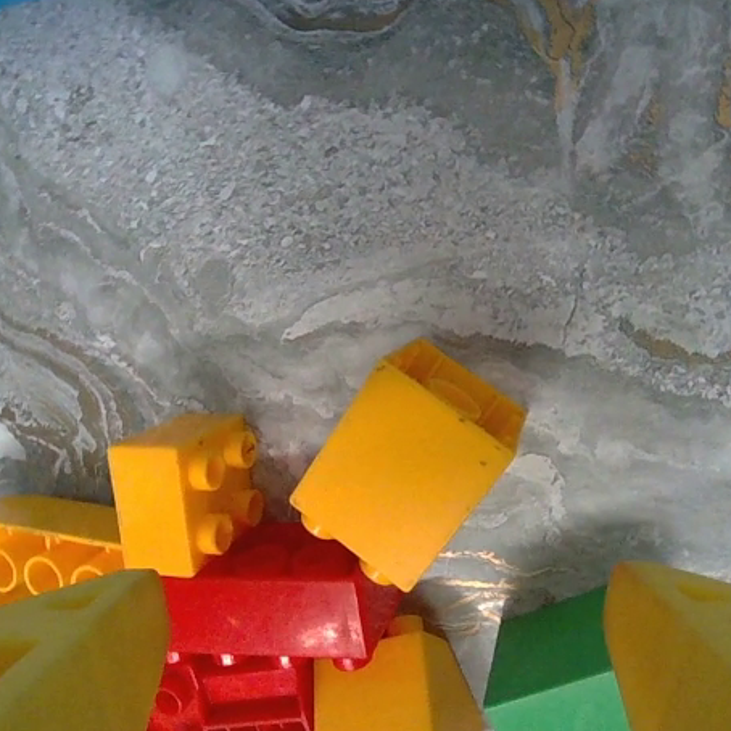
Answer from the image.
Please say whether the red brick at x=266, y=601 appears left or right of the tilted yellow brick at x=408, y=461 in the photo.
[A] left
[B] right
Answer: [A] left
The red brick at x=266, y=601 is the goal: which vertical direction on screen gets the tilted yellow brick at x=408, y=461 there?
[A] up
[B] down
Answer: [B] down
